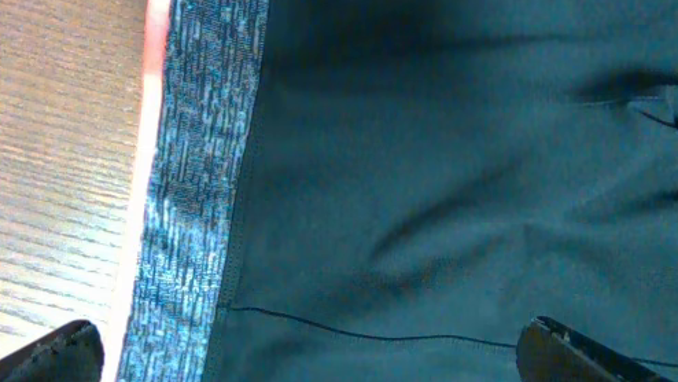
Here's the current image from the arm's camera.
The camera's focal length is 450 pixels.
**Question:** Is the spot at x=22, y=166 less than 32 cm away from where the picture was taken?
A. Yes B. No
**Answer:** A

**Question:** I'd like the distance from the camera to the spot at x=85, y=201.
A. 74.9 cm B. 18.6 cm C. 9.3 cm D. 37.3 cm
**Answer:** B

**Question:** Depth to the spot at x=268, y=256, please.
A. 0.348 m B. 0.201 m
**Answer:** B

